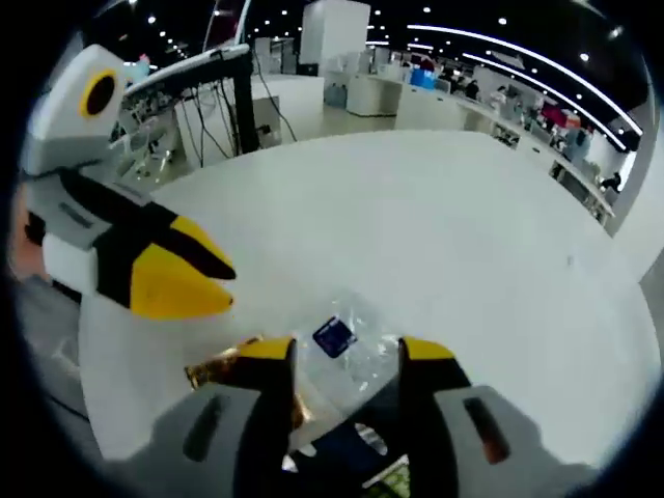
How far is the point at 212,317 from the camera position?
0.417ft

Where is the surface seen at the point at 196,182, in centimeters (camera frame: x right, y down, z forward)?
(-20.4, -8.5, 24.3)

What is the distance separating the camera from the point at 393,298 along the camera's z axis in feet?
0.501

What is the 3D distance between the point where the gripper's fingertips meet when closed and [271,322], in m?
0.059

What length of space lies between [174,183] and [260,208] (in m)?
0.176

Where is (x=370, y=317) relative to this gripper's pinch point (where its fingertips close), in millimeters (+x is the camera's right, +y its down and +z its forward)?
(7, -5, 13)

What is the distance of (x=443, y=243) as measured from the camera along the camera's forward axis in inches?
7.73

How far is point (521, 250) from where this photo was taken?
200 millimetres

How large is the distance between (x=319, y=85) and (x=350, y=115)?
1760 mm

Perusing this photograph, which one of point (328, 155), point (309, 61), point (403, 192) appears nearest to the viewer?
point (403, 192)

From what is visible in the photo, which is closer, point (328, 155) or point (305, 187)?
point (305, 187)

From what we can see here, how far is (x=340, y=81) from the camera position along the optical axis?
9.876 feet

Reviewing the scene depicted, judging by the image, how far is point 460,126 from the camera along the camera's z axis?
1962mm

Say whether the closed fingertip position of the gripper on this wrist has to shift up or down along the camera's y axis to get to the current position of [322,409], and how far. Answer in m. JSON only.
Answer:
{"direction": "down", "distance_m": 0.039}

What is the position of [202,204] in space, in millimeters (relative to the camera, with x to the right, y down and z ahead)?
(-161, -44, 209)

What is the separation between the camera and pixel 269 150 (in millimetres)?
309

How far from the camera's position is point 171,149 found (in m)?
2.078

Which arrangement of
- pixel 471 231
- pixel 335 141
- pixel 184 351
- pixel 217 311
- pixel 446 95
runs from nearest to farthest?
pixel 217 311 < pixel 184 351 < pixel 471 231 < pixel 335 141 < pixel 446 95

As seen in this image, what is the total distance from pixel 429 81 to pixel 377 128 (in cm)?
99.4

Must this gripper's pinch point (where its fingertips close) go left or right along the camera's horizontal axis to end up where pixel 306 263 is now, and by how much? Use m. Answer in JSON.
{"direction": "left", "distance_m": 0.040}

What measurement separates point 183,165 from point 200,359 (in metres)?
2.555

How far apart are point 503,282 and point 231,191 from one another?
311 millimetres

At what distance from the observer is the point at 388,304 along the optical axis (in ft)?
0.489

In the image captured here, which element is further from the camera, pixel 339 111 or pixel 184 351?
pixel 339 111

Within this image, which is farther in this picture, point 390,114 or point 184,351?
point 390,114

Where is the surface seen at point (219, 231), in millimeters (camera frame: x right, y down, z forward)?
(-118, -11, 184)

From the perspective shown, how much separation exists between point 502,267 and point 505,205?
0.148 meters
